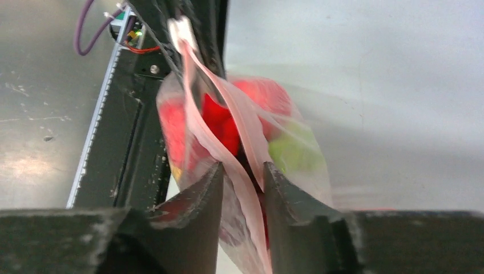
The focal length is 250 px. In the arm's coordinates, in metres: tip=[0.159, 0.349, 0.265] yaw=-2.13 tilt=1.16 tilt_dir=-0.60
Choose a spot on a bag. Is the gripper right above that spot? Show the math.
Bag: pixel (198, 127)
Going straight down, the gripper lands at: (243, 166)
Offset right in the image: about -0.026 m
Offset up in the image: about 0.018 m
Image right, in the arm's axes = (cos(yaw), sin(yaw)) = (cos(-2.13), sin(-2.13)) = (-0.531, -0.848)
Image up, in the arm's axes = (-sin(yaw), cos(yaw)) = (0.848, -0.531)
Move = offset right * image right + offset up * image up = -0.026 * (-0.531, -0.848) + 0.018 * (0.848, -0.531) = (0.029, 0.012) m
Target = tip + move = (0.159, 0.349) + (0.029, 0.012) = (0.188, 0.361) m
Length of the move = sqrt(0.029^2 + 0.012^2) = 0.031 m
Lined up (within 0.02 m)? 0.031 >= 0.02, so no
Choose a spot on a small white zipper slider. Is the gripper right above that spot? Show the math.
Small white zipper slider: pixel (180, 29)
Going straight down, the gripper lands at: (243, 166)
Offset right in the image: about -0.033 m
Offset up in the image: about 0.055 m
Image right, in the arm's axes = (cos(yaw), sin(yaw)) = (cos(-2.13), sin(-2.13)) = (-0.531, -0.848)
Image up, in the arm's axes = (-sin(yaw), cos(yaw)) = (0.848, -0.531)
Move = offset right * image right + offset up * image up = -0.033 * (-0.531, -0.848) + 0.055 * (0.848, -0.531) = (0.064, -0.001) m
Target = tip + move = (0.159, 0.349) + (0.064, -0.001) = (0.223, 0.348) m
Length of the move = sqrt(0.064^2 + (-0.001)^2) = 0.064 m
Lined up (within 0.02 m)? 0.064 >= 0.02, so no
